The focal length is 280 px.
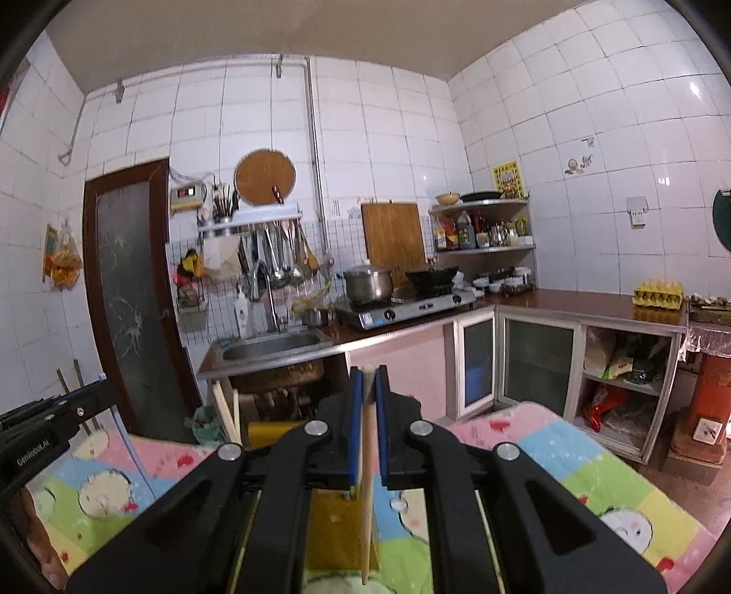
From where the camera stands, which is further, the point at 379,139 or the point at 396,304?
the point at 379,139

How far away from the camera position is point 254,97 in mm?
1378

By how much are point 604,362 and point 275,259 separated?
5.794 ft

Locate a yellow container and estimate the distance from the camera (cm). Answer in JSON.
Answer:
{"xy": [329, 531], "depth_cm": 19.3}

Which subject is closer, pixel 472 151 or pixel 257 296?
pixel 257 296

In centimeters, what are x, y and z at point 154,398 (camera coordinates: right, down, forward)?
(-130.8, 60.5, 129.1)

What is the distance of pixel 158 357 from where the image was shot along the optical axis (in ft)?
4.27

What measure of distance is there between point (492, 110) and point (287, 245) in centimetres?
189.0

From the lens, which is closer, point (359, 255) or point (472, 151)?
point (359, 255)

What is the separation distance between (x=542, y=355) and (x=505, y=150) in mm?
1523

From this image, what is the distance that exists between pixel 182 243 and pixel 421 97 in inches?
83.44

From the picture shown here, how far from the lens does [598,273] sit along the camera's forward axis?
4.249 feet

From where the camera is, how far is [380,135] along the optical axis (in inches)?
69.50

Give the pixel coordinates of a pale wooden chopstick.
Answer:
(365, 494)

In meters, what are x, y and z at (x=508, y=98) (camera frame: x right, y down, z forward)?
(1.078, -1.524, 1.523)

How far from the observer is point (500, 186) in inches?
73.91

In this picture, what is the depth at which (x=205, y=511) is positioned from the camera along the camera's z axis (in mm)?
41

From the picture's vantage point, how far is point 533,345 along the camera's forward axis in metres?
1.28

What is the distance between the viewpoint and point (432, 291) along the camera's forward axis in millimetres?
1518
